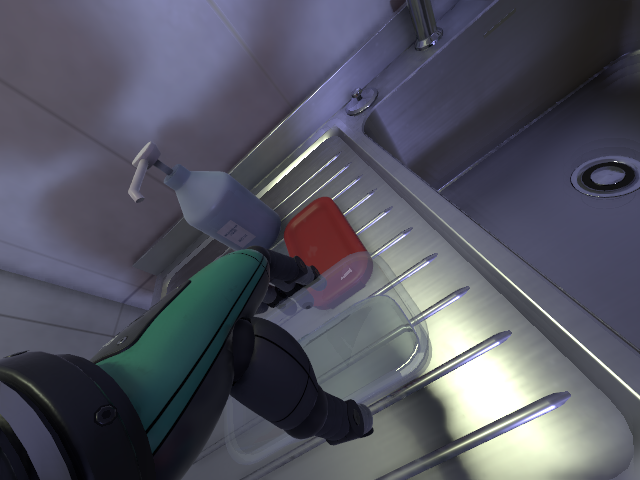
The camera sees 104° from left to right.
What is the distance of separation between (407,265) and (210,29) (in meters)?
0.461

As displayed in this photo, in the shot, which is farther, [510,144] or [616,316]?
[510,144]

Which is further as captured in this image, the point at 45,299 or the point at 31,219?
the point at 45,299

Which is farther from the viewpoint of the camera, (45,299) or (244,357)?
(45,299)

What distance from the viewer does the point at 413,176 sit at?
318mm

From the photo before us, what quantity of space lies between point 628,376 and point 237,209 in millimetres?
395

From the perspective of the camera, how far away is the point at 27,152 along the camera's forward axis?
0.418 m

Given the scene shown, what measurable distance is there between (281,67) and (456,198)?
0.461 metres

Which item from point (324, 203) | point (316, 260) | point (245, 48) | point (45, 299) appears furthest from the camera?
point (45, 299)

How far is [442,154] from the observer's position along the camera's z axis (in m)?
0.553

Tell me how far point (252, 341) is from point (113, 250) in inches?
26.17

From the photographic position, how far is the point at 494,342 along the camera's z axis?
7.70 inches

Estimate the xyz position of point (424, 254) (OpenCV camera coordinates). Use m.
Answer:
(0.111, 0.015, 0.266)

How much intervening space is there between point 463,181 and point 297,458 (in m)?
0.614

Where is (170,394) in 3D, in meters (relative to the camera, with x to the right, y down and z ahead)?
(-0.038, 0.039, 0.063)

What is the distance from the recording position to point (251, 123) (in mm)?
495

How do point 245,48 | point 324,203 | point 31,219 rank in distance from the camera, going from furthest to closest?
point 31,219 → point 245,48 → point 324,203

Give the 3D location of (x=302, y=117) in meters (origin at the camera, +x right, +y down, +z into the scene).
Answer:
(-0.035, -0.246, 0.502)

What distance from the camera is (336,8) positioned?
1.382ft

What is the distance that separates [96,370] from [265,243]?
35.7cm

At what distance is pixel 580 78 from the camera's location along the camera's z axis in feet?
1.746

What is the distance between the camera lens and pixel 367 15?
44.1cm

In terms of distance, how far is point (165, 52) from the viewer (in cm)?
39.2
